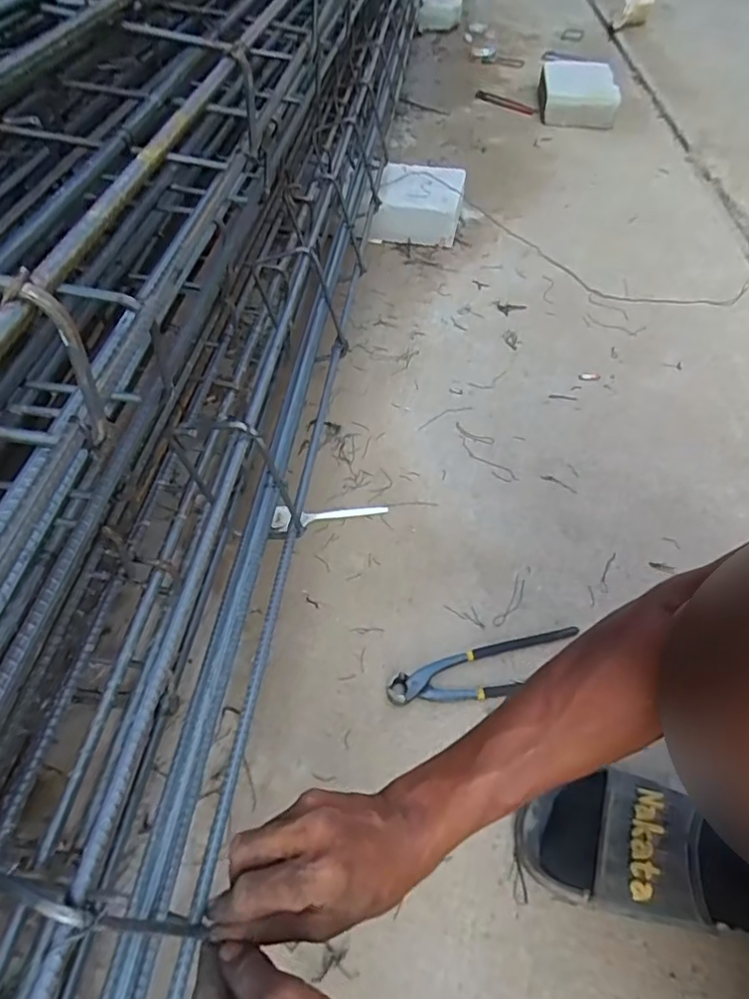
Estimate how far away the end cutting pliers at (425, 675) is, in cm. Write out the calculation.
Edges: (394, 677), (576, 635)
Physical span across the view: about 19.4 cm
Span in the image = sqrt((576 - 394)^2 + (677 - 635)^2) = 187 px
Focal length: about 570 px
Depth = focal length * physical span / span in the image = 570 * 19.4 / 187 = 59.1 cm
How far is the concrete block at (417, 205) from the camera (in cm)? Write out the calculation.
Edges: (378, 195), (462, 202)
Physical span across the view: about 17.4 cm
Span in the image = sqrt((462 - 378)^2 + (202 - 195)^2) = 84 px
Depth = focal length * physical span / span in the image = 570 * 17.4 / 84 = 118.1 cm
